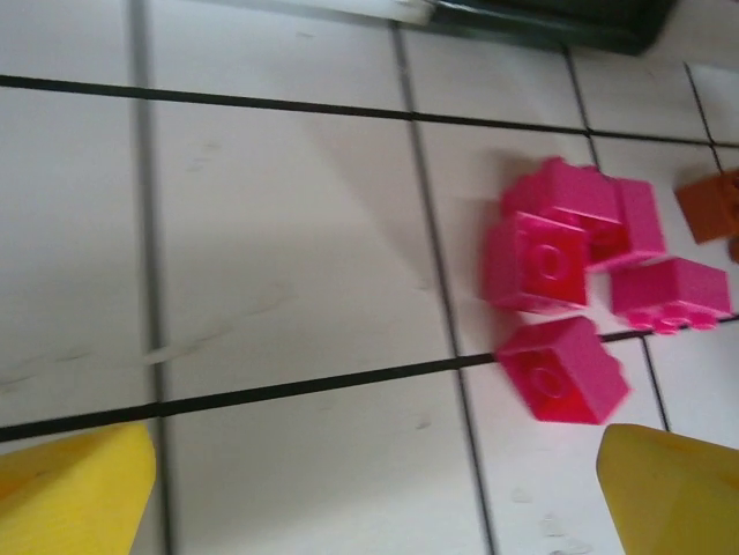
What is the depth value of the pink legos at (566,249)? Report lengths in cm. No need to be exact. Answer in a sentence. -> From the viewpoint of this photo, the pink legos at (566,249) is 17 centimeters away.
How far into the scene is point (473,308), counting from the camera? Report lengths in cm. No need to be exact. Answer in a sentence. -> Measured from the camera, point (473,308) is 18 centimeters away.
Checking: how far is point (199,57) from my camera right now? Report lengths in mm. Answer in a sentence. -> The camera is separated from point (199,57) by 158 millimeters.
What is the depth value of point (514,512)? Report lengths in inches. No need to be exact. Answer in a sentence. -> In this image, the depth of point (514,512) is roughly 6 inches.
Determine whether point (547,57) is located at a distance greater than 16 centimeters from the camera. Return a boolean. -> true
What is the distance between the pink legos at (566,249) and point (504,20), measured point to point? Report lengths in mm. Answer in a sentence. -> The distance from the pink legos at (566,249) to point (504,20) is 92 millimeters.
